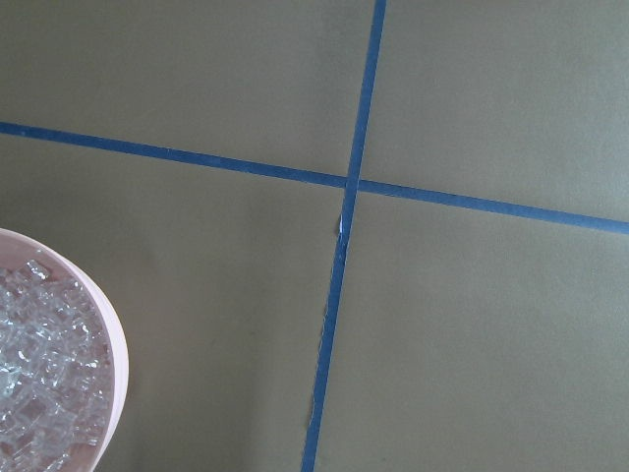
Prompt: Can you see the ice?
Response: yep

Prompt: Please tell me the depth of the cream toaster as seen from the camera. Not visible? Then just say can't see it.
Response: can't see it

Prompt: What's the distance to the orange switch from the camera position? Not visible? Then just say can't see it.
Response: can't see it

